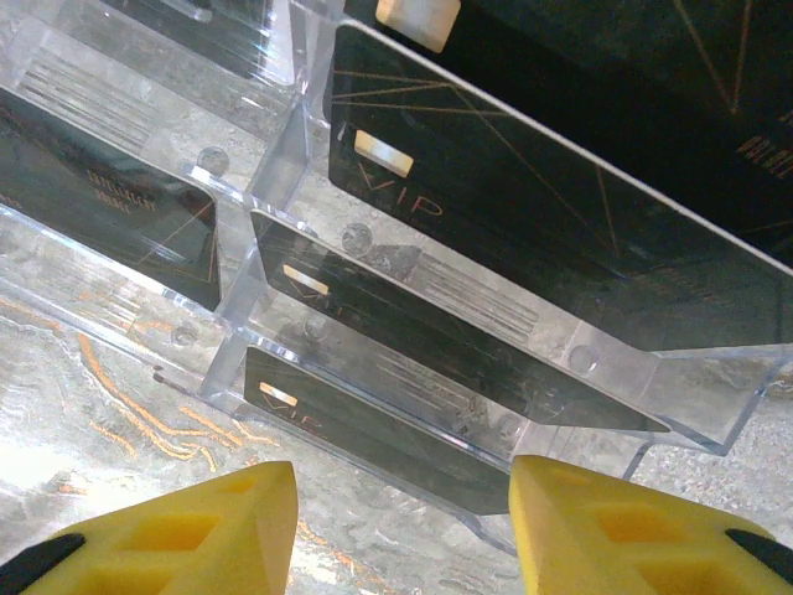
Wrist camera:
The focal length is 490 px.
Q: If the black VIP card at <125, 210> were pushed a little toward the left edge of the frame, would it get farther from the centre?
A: yes
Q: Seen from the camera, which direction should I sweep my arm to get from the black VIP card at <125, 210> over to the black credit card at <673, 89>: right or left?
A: right
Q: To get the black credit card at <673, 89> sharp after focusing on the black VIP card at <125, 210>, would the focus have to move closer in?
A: yes
